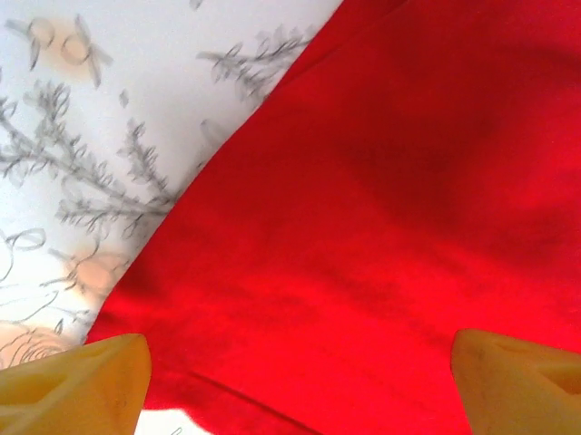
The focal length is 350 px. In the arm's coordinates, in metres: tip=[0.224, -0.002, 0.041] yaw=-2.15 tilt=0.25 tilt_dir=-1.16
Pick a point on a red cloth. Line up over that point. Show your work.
Red cloth: at (390, 208)
Going straight down, the gripper lands at: (287, 298)
Offset right in the image ≈ 0.034 m
Offset up in the image ≈ 0.030 m
Image right, in the arm's axes = (cos(yaw), sin(yaw)) = (cos(-2.15), sin(-2.15)) = (-0.547, -0.837)
Image up, in the arm's axes = (-sin(yaw), cos(yaw)) = (0.837, -0.547)
Move = offset right × image right + offset up × image up = 0.034 × (-0.547, -0.837) + 0.030 × (0.837, -0.547) = (0.007, -0.045) m
New position = tip + move = (0.224, -0.002) + (0.007, -0.045) = (0.231, -0.047) m
Length of the move = √(0.007² + (-0.045)²) = 0.046 m
Lined up already (within 0.02 m)? 0.046 ≥ 0.02, so no
